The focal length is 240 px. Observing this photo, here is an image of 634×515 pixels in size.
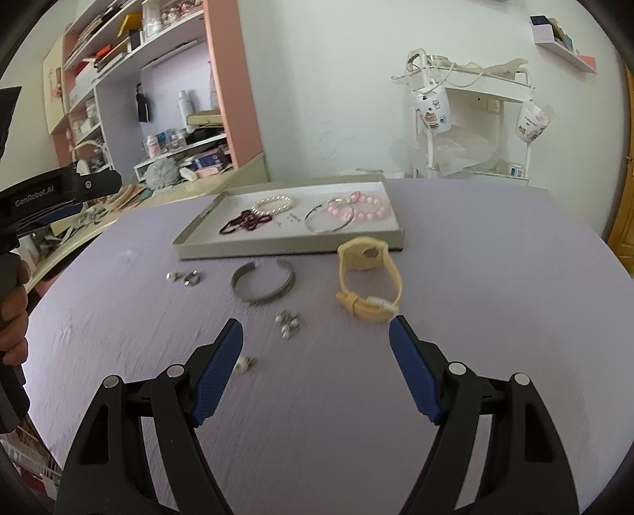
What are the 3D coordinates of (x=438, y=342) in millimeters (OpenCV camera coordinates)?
(96, 67, 168)

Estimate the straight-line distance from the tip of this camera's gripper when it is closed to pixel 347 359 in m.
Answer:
0.06

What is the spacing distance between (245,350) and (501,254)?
297 millimetres

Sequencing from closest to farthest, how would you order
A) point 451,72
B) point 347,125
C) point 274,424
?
point 274,424 < point 451,72 < point 347,125

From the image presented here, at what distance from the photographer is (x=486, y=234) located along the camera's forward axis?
26.9cm

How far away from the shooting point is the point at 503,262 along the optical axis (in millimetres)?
223

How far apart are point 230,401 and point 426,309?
17.6 centimetres

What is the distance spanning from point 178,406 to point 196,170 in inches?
32.88

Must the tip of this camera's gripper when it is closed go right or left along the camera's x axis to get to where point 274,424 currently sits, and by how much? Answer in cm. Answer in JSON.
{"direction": "left", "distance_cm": 2.9}

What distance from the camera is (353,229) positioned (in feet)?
1.00

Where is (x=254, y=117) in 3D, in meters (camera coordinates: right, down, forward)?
(-0.237, -0.540, 0.808)

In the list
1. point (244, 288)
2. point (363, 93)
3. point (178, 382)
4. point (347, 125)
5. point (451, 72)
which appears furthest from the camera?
point (347, 125)

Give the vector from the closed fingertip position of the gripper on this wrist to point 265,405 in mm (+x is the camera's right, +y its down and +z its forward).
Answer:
(-37, 68, 18)

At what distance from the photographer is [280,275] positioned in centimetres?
25.8

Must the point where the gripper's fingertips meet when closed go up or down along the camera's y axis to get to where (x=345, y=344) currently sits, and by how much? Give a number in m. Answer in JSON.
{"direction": "down", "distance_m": 0.031}

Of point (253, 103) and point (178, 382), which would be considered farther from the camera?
point (253, 103)

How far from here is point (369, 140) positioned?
838 millimetres

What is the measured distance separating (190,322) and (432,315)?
0.23 m

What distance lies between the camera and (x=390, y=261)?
0.21 m

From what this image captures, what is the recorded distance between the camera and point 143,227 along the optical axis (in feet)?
1.47

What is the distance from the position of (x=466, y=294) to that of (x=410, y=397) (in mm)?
117

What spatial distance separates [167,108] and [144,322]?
102.4 cm

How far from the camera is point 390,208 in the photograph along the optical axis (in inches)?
12.90

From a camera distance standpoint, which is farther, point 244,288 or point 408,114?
point 408,114

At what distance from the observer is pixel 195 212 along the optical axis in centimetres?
44.8

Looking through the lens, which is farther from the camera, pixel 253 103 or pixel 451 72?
pixel 253 103

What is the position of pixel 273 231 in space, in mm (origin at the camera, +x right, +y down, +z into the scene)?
(-59, -37, 334)
